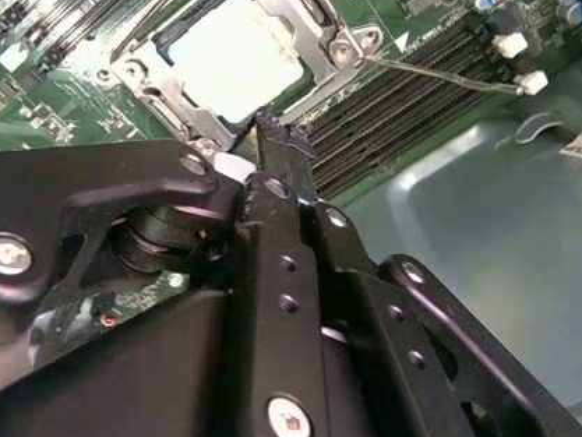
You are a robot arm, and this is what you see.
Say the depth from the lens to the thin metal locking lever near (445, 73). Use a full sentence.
In this image, the depth of the thin metal locking lever near (445, 73) is roughly 23.2 centimetres.
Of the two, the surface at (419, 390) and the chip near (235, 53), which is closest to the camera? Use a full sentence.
In the depth comparison of the surface at (419, 390) and the chip near (235, 53), the closer one is the surface at (419, 390).
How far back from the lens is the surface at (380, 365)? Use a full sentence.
From the look of it, the surface at (380, 365) is 8.5 centimetres from the camera.
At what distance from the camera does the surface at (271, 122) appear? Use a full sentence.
The surface at (271, 122) lies at roughly 16.2 centimetres from the camera.
